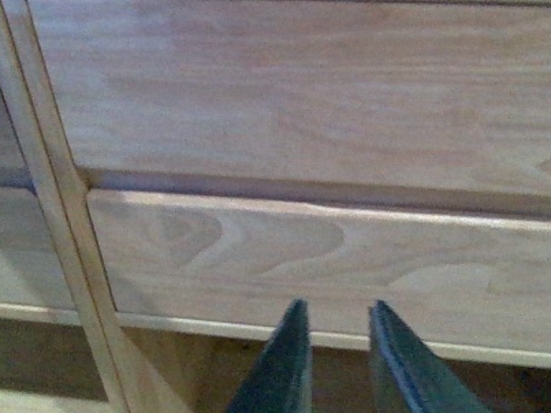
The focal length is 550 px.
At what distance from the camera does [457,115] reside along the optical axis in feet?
1.141

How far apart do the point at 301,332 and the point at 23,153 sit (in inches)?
15.48

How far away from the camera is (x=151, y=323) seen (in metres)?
0.526

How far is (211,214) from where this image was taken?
43.0 centimetres

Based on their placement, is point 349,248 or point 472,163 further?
point 349,248

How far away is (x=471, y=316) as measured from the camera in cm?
45.4

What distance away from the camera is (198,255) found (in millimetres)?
461

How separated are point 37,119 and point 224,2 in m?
0.174

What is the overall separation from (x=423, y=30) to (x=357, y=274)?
20.5 cm

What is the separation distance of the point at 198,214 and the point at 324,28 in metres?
0.179

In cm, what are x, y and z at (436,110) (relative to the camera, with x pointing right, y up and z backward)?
(10.4, 6.2, -34.8)

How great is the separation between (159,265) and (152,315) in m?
0.069

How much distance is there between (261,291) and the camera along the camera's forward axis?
1.559 ft

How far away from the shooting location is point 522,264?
0.414m

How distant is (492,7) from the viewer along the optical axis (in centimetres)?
30.6

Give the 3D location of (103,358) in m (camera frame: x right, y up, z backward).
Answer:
(-0.181, -0.160, -0.578)

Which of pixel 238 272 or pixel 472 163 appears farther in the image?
pixel 238 272

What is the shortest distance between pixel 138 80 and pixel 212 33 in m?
0.065

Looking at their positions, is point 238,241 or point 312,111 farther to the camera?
point 238,241

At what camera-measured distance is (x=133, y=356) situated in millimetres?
603

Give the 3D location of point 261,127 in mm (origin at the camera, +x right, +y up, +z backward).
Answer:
(-9, 54, -377)
